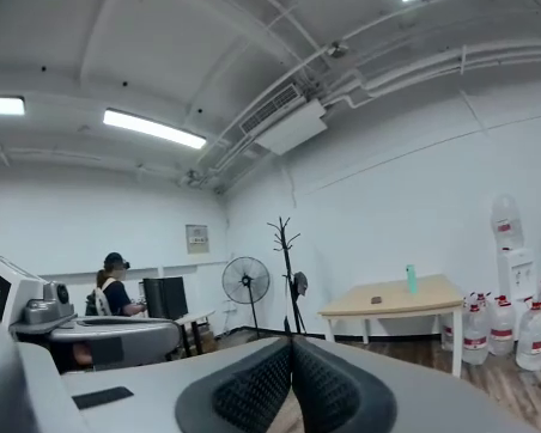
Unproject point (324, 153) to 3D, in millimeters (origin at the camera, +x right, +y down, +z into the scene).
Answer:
(882, -1065, 2945)

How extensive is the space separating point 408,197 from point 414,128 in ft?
3.339

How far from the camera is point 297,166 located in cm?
329.7

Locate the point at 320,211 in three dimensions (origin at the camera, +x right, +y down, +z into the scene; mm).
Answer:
(785, -96, 2851)

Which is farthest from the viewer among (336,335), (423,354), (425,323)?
(336,335)

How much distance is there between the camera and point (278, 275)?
324.0cm

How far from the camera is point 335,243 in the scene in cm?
257.9

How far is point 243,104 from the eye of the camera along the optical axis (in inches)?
115.57

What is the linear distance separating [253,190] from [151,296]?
114.02 inches

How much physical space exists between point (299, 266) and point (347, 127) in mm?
2424

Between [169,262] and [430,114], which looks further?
[169,262]

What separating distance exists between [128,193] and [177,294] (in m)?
2.350

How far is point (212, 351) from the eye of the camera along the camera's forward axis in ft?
8.632

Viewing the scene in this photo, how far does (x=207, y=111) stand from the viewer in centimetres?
294.1

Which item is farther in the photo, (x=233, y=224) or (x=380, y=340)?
(x=233, y=224)

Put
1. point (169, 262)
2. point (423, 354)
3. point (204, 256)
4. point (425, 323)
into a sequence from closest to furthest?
point (423, 354)
point (425, 323)
point (169, 262)
point (204, 256)

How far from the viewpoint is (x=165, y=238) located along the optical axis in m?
3.441

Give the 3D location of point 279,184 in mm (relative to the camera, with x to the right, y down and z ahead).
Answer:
(167, -610, 3530)

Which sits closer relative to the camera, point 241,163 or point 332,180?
point 332,180

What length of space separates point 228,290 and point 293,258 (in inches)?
52.80

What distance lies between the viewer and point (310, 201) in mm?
2998

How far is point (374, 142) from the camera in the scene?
94.46 inches

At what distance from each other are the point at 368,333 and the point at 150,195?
14.904 feet
